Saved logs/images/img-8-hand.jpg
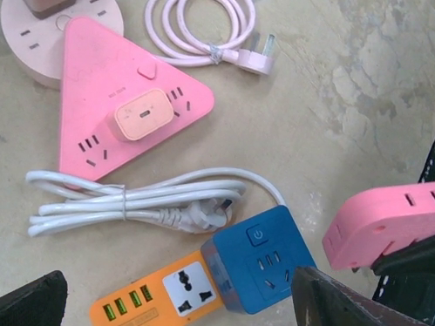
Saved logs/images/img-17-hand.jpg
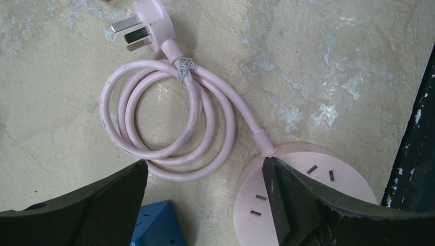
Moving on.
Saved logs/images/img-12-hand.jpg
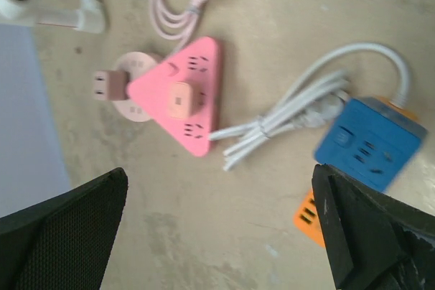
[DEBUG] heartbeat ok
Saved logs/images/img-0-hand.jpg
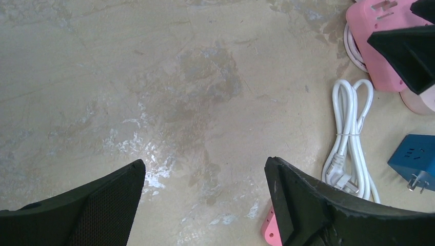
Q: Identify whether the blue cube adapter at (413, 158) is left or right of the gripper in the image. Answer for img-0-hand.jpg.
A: right
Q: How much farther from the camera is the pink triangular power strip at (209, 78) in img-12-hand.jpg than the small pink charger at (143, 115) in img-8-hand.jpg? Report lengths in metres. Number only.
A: 0.106
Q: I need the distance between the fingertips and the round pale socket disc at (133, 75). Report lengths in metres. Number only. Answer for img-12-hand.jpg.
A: 0.339
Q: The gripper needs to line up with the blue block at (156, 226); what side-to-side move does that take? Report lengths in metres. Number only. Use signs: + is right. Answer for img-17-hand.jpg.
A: -0.040
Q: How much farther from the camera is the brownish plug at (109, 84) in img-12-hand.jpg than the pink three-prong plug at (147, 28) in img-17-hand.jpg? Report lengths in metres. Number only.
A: 0.258
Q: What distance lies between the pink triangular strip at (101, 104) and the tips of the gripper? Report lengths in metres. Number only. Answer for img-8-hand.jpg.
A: 0.202
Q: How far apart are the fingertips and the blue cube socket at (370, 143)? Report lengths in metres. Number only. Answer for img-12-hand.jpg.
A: 0.130
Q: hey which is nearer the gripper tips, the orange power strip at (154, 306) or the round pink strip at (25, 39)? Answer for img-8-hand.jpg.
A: orange power strip
